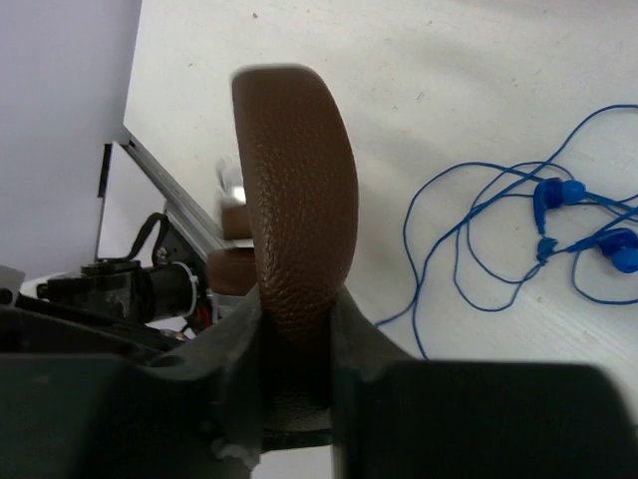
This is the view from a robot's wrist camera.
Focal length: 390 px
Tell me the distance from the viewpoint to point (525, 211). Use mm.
approximately 217 millimeters

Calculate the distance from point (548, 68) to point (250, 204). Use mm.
approximately 187 millimeters

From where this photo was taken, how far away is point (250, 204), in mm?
approximately 110 millimeters

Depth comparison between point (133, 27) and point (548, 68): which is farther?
point (133, 27)

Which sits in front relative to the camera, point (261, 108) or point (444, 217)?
point (261, 108)

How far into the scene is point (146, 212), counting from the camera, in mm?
approximately 553 millimeters

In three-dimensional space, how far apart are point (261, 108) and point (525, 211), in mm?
approximately 167 millimeters

